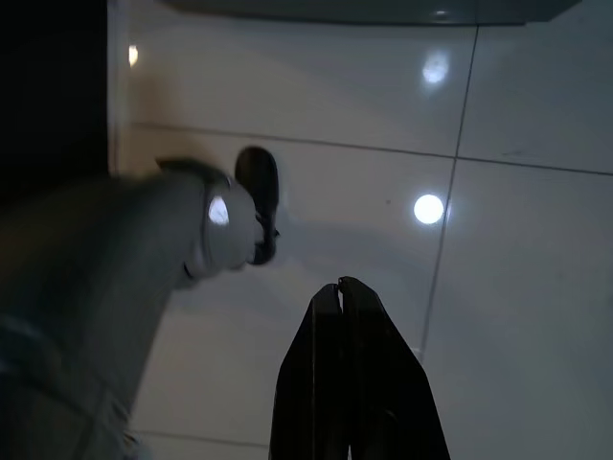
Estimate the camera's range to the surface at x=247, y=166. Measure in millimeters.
About 594 millimeters.
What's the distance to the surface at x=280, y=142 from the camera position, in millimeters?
It's 596 millimeters away.
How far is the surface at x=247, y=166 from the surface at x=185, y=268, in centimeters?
It comes to 33.6 centimeters.
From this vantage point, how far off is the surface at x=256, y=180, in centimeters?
Somewhere near 59.5 centimeters.
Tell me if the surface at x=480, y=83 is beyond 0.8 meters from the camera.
Nope.
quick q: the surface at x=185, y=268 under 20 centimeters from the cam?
Nope.
